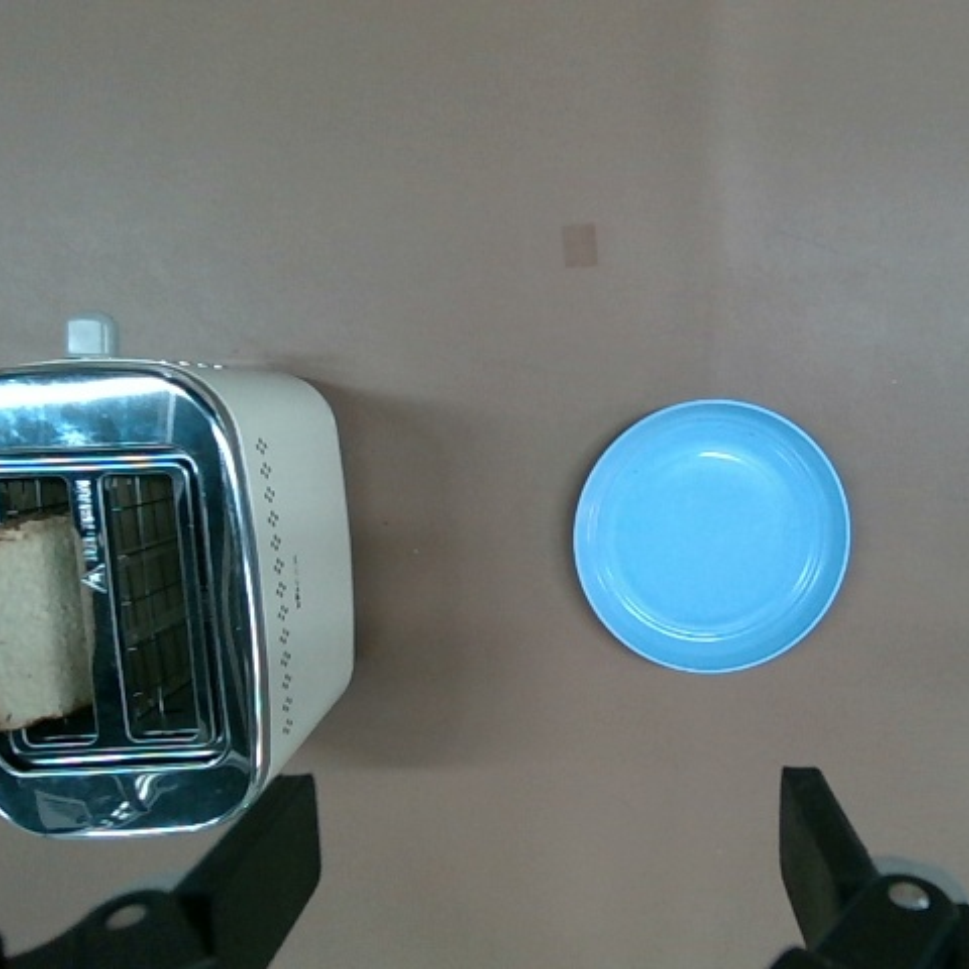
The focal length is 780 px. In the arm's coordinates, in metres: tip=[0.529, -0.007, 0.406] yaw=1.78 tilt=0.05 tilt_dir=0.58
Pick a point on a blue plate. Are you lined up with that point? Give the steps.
Blue plate: pixel (711, 519)
Where the gripper would land: (579, 507)
Gap right in the picture ≈ 0.096 m
Gap up in the picture ≈ -0.014 m
Picture right, in the arm's axes = (cos(yaw), sin(yaw)) = (cos(1.78), sin(1.78)) = (-0.208, 0.978)
Picture up, in the arm's axes = (-sin(yaw), cos(yaw)) = (-0.978, -0.208)
Move = gap right × picture right + gap up × picture up = 0.096 × (-0.208, 0.978) + (-0.014) × (-0.978, -0.208) = (-0.006, 0.097) m
Target = tip + move = (0.529, -0.007) + (-0.006, 0.097) = (0.523, 0.090) m
Length of the move = √((-0.006)² + 0.097²) = 0.097 m
Lined up (within 0.02 m)? 0.097 ≥ 0.02, so no
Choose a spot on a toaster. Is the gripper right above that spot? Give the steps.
Toaster: pixel (196, 473)
Where the gripper would land: (579, 507)
Gap right in the picture ≈ -0.187 m
Gap up in the picture ≈ 0.046 m
Picture right, in the arm's axes = (cos(yaw), sin(yaw)) = (cos(1.78), sin(1.78)) = (-0.208, 0.978)
Picture up, in the arm's axes = (-sin(yaw), cos(yaw)) = (-0.978, -0.208)
Move = gap right × picture right + gap up × picture up = -0.187 × (-0.208, 0.978) + 0.046 × (-0.978, -0.208) = (-0.006, -0.192) m
Target = tip + move = (0.529, -0.007) + (-0.006, -0.192) = (0.523, -0.199) m
Length of the move = √((-0.006)² + (-0.192)²) = 0.192 m
Lined up (within 0.02 m)? 0.192 ≥ 0.02, so no
